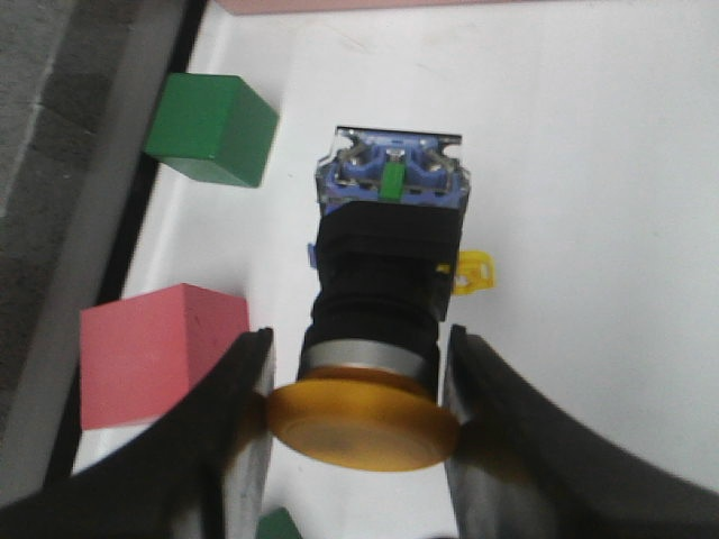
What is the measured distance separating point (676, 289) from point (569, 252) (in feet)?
0.156

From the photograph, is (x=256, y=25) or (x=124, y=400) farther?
(x=256, y=25)

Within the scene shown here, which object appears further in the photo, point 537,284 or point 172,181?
point 172,181

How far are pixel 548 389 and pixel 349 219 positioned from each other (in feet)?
0.583

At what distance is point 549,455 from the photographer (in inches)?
2.71

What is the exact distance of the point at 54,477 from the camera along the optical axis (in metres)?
0.329

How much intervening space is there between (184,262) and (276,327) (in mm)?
78

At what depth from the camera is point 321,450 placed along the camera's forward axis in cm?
11.2

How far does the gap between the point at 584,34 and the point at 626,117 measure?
0.171 ft

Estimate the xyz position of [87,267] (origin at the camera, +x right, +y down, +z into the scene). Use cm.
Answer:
(-16.1, 1.4, 32.7)

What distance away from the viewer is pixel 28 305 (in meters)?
0.285

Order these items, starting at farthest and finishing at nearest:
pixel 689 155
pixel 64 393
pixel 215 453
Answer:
pixel 64 393
pixel 689 155
pixel 215 453

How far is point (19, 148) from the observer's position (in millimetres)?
273

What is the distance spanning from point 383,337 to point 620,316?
7.33 inches

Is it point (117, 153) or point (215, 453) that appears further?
point (117, 153)

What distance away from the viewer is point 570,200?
0.894ft

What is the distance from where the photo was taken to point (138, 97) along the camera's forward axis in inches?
13.45

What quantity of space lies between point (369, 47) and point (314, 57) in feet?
0.121

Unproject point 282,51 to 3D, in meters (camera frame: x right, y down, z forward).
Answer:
(-0.050, -0.125, 0.358)

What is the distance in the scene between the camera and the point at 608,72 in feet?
0.921

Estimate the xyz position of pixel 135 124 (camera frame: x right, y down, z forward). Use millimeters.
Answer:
(-140, -75, 345)

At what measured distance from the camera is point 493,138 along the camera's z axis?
29.3 cm

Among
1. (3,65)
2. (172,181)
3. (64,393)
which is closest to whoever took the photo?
(3,65)
